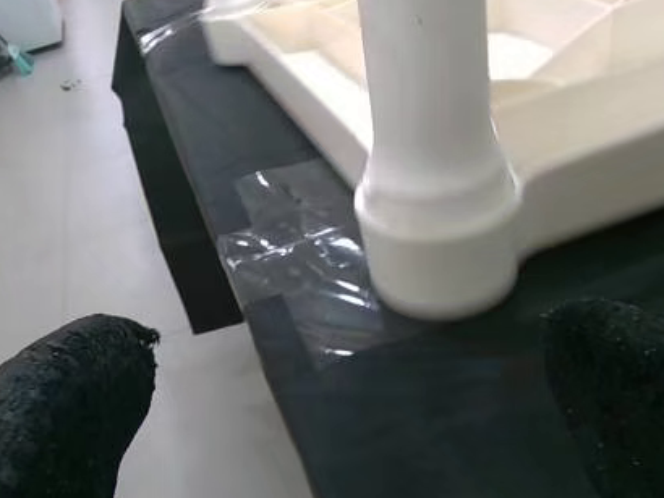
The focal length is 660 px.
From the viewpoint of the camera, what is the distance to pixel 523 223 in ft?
0.752

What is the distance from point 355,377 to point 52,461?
141 millimetres

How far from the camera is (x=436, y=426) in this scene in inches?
7.17

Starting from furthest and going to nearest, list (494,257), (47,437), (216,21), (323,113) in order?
(216,21) > (323,113) > (494,257) > (47,437)

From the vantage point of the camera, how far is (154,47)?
1.798ft

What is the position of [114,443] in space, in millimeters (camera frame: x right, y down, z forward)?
(-29, 26, 87)

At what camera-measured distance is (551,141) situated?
9.11 inches

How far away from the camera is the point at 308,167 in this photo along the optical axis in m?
0.327

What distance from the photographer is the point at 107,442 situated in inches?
3.30

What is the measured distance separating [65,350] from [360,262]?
7.04 inches

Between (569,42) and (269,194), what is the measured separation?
0.143 m

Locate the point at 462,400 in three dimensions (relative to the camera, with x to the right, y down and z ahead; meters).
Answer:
(0.037, 0.043, 0.189)

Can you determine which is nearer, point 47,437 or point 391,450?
point 47,437

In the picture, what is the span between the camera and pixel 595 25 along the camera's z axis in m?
0.280

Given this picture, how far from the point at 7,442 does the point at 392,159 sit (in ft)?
0.534

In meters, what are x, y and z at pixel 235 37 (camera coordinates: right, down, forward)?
(-0.065, -0.142, 0.452)

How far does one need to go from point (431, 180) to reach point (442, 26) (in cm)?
4.6

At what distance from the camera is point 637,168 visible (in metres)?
0.231

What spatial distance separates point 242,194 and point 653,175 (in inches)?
6.78

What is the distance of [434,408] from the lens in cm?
18.8

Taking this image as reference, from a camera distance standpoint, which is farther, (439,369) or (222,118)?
(222,118)

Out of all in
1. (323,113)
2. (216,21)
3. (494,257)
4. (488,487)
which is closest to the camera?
(488,487)

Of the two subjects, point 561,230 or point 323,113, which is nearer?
point 561,230
